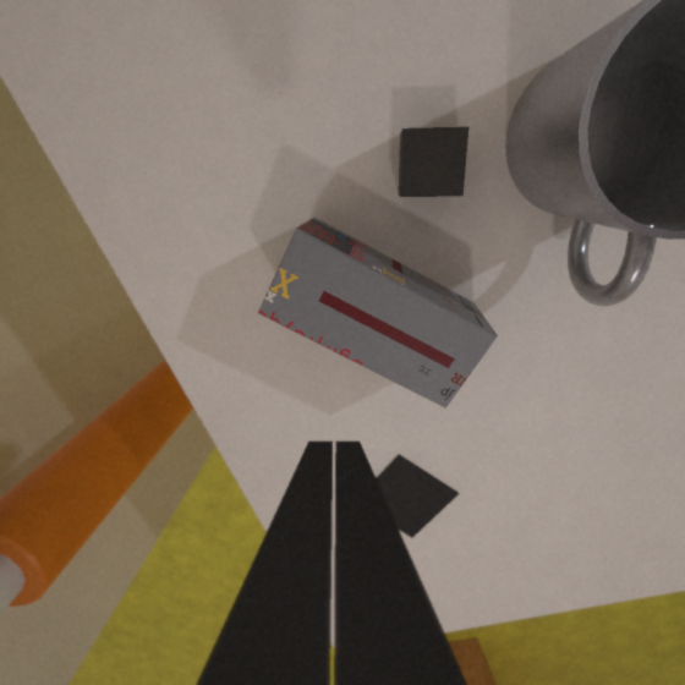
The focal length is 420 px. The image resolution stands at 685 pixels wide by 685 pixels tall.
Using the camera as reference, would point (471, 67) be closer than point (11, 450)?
Yes

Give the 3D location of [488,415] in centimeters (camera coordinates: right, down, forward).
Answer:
(10.2, 5.1, 29.4)

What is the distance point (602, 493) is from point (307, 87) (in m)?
0.335

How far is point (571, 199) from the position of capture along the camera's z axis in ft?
0.576

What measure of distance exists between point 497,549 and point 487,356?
0.170 m

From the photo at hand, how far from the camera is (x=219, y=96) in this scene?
0.235 metres

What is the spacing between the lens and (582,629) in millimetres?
1531

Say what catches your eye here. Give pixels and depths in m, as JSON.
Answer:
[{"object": "box", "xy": [377, 312], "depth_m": 0.210}, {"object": "block", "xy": [432, 162], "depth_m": 0.209}, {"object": "tile", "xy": [414, 494], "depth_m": 0.322}, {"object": "mug", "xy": [618, 141], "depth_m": 0.223}]

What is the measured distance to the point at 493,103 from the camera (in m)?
0.225

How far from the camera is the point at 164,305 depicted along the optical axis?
0.933ft

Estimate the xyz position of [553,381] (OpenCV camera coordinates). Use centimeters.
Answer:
(14.0, 2.6, 28.0)

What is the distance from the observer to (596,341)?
0.268 meters

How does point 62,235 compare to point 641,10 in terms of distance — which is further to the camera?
point 62,235

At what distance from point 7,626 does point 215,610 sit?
1.423 m

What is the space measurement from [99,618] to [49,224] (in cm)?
60.4

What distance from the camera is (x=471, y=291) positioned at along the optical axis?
263 millimetres

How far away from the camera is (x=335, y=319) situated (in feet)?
0.701

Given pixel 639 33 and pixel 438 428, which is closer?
pixel 639 33
